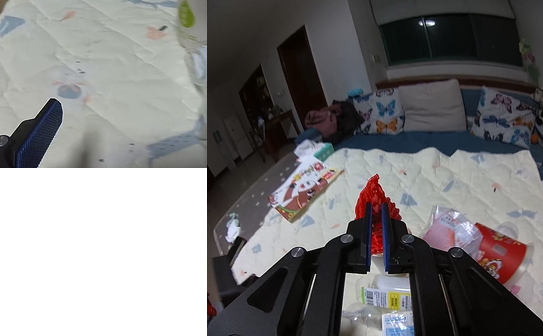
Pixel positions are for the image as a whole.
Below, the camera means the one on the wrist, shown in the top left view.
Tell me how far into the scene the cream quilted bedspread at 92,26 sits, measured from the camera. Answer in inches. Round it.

10 in.

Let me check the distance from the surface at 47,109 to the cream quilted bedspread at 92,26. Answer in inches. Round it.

7 in.

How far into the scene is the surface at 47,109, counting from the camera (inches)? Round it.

4 in.

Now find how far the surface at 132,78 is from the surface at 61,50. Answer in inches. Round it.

4 in.

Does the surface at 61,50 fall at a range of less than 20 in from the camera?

Yes.

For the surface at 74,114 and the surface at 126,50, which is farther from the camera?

The surface at 126,50.

